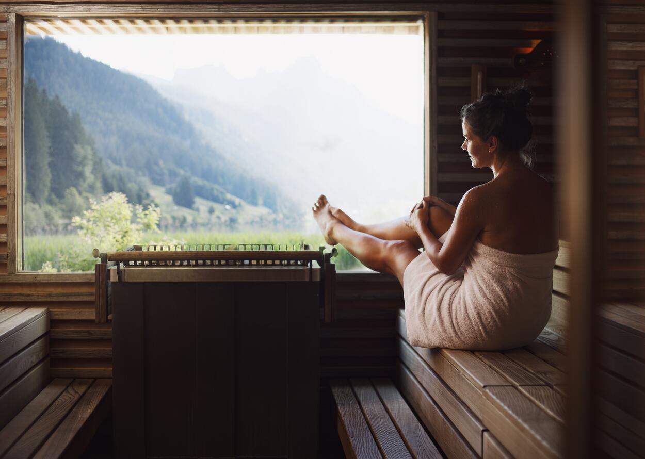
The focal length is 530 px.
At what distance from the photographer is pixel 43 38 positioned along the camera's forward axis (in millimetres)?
3057

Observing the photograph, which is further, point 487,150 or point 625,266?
point 487,150

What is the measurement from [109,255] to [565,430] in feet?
6.59

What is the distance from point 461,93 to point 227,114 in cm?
139

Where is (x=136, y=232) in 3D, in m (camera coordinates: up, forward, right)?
(-0.02, 3.15, -1.11)

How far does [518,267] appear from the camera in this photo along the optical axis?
6.47 ft

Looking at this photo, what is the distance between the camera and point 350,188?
320cm

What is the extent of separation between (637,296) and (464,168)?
135cm

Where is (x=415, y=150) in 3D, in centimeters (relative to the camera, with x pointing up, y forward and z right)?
(47, 313, 55)

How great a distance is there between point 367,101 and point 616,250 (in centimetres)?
253

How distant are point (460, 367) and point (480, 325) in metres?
0.21

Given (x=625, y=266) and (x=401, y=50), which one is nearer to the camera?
(x=625, y=266)

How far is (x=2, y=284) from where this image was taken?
2967 mm

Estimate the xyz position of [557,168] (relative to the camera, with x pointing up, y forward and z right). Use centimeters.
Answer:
(35, 307, 135)

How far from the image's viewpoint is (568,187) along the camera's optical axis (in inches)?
30.0

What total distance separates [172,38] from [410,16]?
1.40m

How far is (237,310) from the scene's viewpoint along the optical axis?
2359 millimetres

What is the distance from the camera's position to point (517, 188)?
1992 millimetres

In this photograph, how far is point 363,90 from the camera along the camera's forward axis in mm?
3195

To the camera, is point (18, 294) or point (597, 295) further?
point (18, 294)

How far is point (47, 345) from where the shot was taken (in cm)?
295

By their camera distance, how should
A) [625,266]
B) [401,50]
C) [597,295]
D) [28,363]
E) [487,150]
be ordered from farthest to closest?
[401,50] > [28,363] > [487,150] > [625,266] > [597,295]

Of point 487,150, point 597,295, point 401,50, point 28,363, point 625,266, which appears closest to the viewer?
point 597,295
